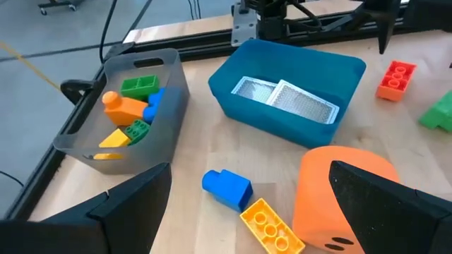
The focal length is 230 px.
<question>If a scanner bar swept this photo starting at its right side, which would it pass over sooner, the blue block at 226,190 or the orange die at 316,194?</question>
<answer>The orange die</answer>
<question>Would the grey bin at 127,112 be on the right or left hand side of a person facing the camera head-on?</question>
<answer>Right</answer>
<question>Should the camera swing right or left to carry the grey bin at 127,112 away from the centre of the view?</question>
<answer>Right</answer>
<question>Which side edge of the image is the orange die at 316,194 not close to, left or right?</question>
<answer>Left</answer>
